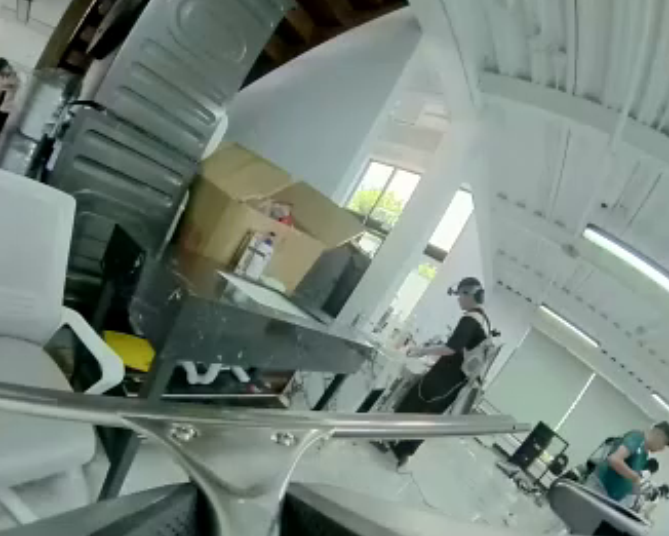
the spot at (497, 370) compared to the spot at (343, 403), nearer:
The spot at (343, 403).
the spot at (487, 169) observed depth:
3.4 m.
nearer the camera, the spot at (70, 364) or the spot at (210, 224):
The spot at (70, 364).
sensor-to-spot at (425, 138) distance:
3.4 m.
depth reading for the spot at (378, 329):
2.7 m.
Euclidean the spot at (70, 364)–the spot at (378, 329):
2.3 m.
